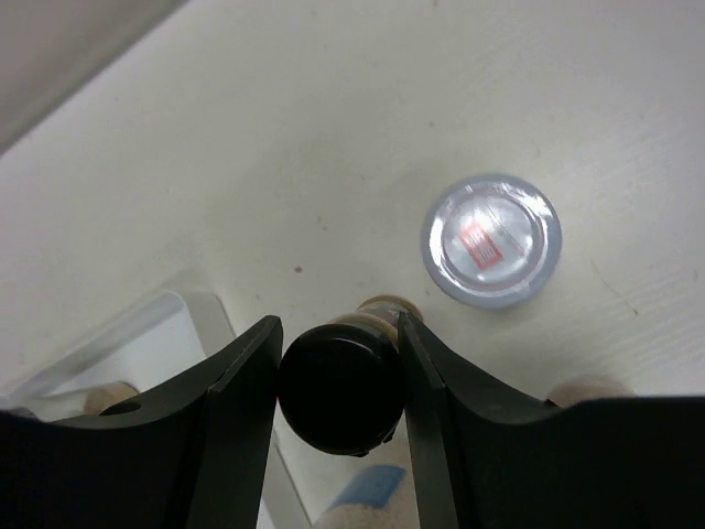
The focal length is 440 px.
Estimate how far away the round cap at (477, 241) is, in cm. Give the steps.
Physical span: about 6.0 cm
Endpoints: (422, 241), (561, 241)
Span in pixels = 561 - 422 = 139 px
Distance = focal length * physical span / span in pixels = 440 * 6.0 / 139 = 19.0 cm
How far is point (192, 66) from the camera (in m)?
0.375
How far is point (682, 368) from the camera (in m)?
0.246
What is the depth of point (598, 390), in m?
0.253
